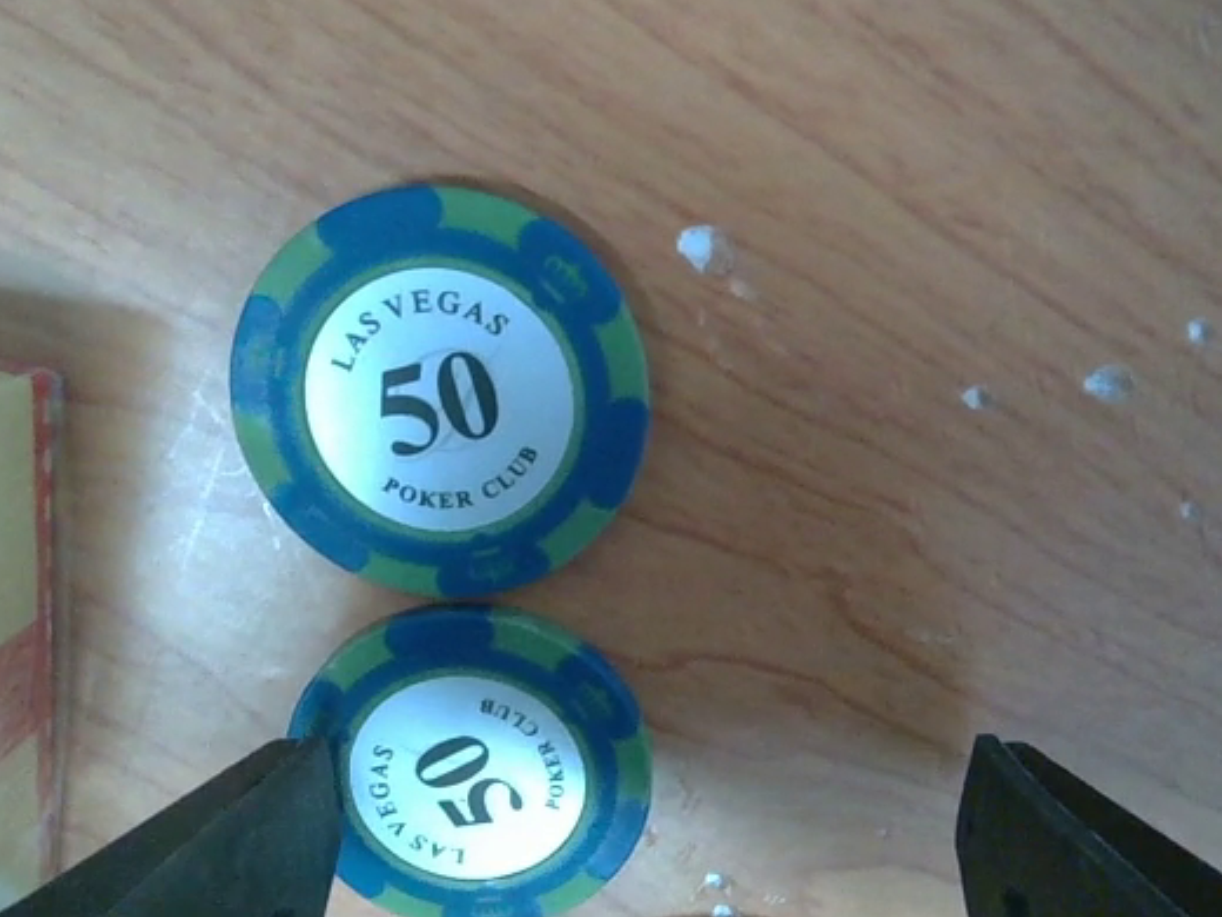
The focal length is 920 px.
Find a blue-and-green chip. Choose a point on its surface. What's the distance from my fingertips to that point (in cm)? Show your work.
Where the fingertips would meet: pixel (646, 790), depth ≈ 9.5 cm
Blue-and-green chip: pixel (442, 384), depth ≈ 8.7 cm
Forward = object depth - fingertip depth = 8.7 - 9.5 = -0.8 cm
Right of the fingertips ≈ -1.9 cm
Down from the fingertips ≈ -4.1 cm
Straight-line distance = sqrt(forward^2 + right^2 + down^2) = sqrt((-0.8)^2 + (-1.9)^2 + (-4.1)^2) = 4.6 cm
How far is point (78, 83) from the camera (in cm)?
8.2
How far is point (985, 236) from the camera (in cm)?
8.6
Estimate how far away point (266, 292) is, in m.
0.09
